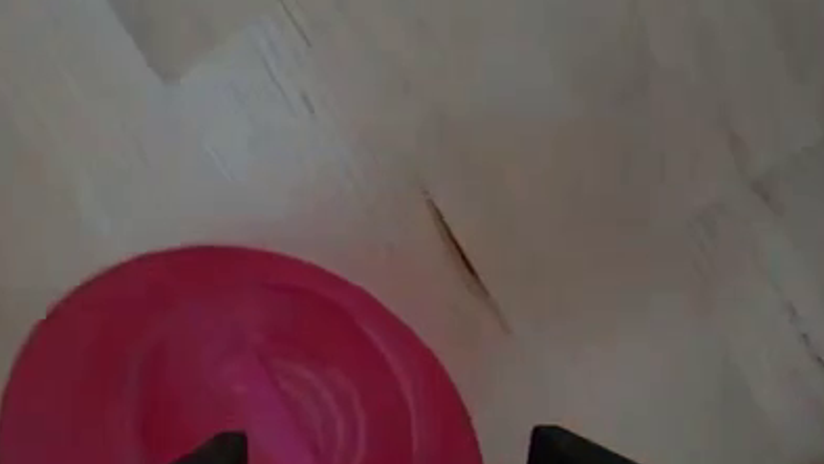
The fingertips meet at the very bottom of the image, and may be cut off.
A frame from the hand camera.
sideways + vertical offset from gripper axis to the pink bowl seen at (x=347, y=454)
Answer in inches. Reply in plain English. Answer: Move 0.1 inches left and 1.7 inches down.
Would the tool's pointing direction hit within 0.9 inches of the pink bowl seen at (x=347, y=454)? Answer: no
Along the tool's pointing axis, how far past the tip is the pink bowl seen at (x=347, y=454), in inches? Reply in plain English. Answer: 2.7 inches or so.
